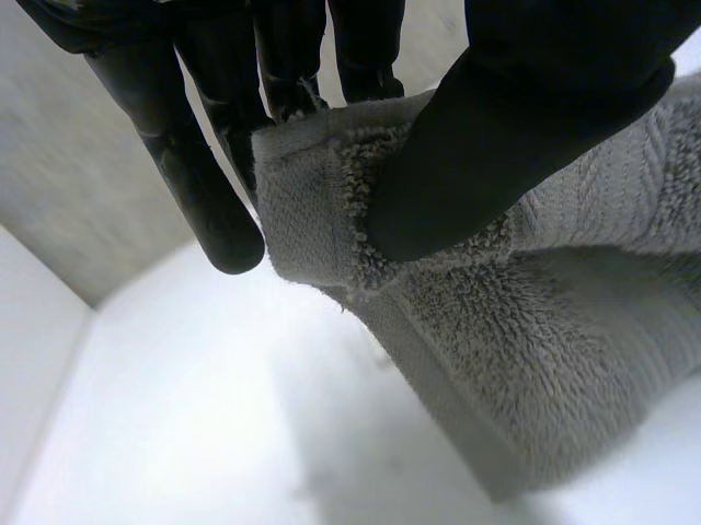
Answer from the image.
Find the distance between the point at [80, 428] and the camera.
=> 41.8 cm, roughly.
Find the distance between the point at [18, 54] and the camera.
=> 56.7 cm, roughly.
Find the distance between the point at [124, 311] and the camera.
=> 62.2 cm, roughly.
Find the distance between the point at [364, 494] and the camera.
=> 21.7 cm, roughly.
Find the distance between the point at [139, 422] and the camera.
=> 36.9 cm, roughly.
